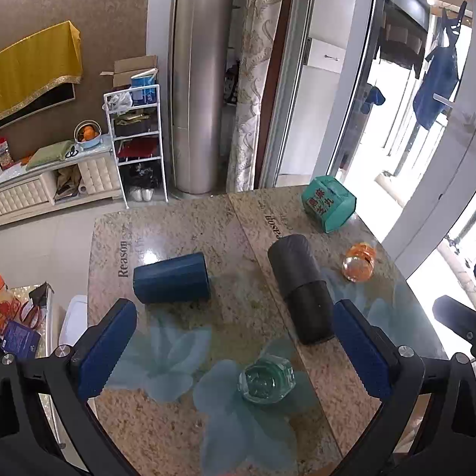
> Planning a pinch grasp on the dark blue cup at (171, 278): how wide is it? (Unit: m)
The dark blue cup at (171, 278): about 0.065 metres.
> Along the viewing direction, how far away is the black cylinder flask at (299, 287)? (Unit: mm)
324 millimetres or so.
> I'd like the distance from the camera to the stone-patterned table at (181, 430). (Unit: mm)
Roughly 222 millimetres from the viewpoint.
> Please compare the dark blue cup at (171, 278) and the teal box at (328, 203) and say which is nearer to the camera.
The dark blue cup is closer to the camera.
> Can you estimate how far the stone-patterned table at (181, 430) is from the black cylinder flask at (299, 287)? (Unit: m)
Approximately 0.266 metres.
